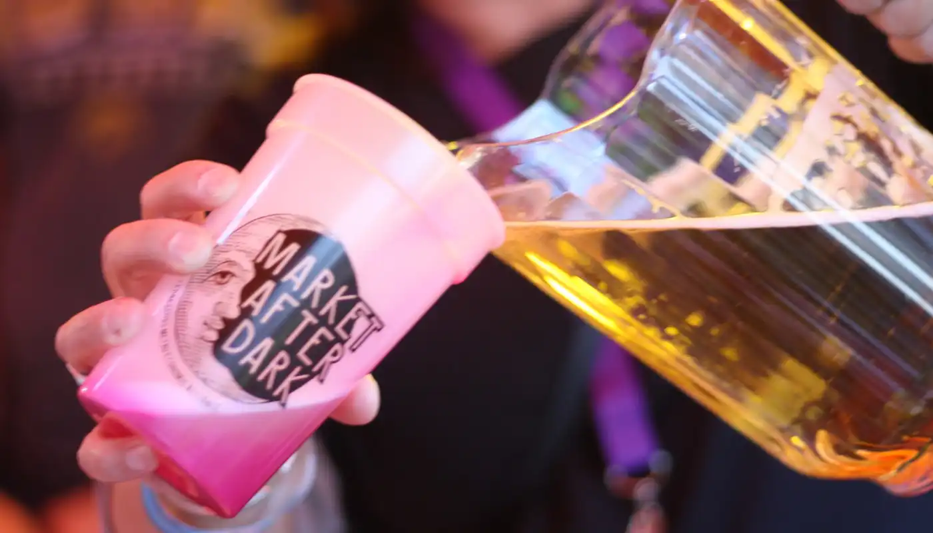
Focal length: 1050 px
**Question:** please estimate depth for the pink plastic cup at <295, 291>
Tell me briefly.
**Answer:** From the viewpoint of this photo, the pink plastic cup at <295, 291> is 0.289m away.

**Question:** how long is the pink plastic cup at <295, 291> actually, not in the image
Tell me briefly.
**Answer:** Measured along its longest side, the pink plastic cup at <295, 291> is about 0.120m.

